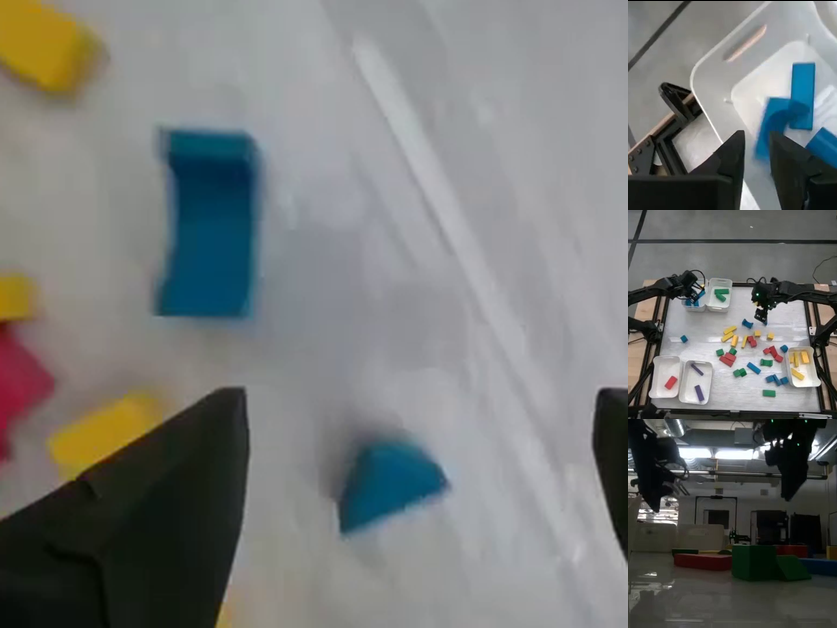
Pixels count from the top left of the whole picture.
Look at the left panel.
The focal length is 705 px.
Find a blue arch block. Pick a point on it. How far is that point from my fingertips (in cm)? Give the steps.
Where the fingertips would meet: at (417, 416), depth ~ 10.9 cm
Blue arch block: at (208, 224), depth ~ 24.5 cm
Ahead = object depth - fingertip depth = 24.5 - 10.9 = 13.6 cm
Right of the fingertips ~ -6.0 cm
Down from the fingertips ~ -4.4 cm
Distance = sqrt(ahead**2 + right**2 + down**2) = sqrt(13.6**2 + (-6.0)**2 + (-4.4)**2) = 15.5 cm
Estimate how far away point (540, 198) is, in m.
0.261
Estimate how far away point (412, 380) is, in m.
0.262
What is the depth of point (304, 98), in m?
0.256
